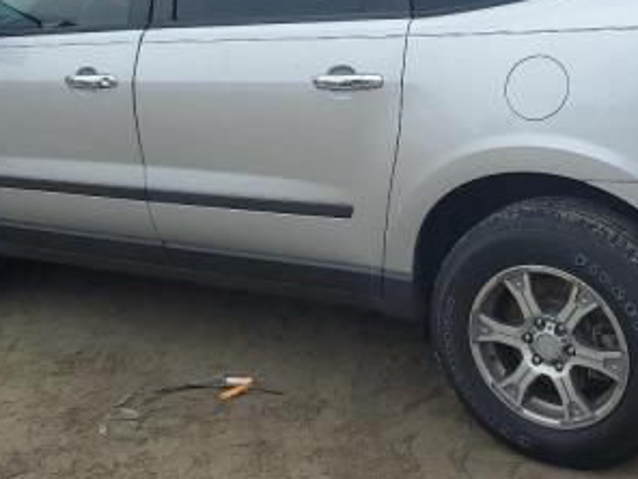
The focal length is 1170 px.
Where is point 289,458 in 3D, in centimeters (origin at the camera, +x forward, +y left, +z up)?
(346, 8, -64)

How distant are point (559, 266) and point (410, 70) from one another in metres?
0.68

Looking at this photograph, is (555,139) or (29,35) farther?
(29,35)

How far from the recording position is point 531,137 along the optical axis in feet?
9.73

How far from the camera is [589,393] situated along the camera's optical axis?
3.19 meters

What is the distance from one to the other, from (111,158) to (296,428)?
1104mm

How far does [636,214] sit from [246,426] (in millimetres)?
1425

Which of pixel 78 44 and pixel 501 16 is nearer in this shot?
pixel 501 16

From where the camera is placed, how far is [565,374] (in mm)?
3131

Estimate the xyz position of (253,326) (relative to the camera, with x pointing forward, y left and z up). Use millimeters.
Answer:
(4425, 244, -327)

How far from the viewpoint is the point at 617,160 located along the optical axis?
285cm

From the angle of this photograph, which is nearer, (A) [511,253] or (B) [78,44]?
(A) [511,253]

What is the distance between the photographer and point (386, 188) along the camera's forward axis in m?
3.31

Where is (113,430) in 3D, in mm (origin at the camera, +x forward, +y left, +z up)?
(3724, 638, -594)

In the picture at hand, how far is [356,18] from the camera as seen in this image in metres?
3.35

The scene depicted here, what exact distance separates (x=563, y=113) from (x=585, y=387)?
0.78 m

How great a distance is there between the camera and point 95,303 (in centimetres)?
481

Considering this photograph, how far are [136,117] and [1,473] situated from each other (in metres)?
1.17

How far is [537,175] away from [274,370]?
1.37 metres

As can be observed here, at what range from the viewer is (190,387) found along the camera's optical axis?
3.98 metres

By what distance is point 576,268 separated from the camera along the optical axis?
2.98 metres
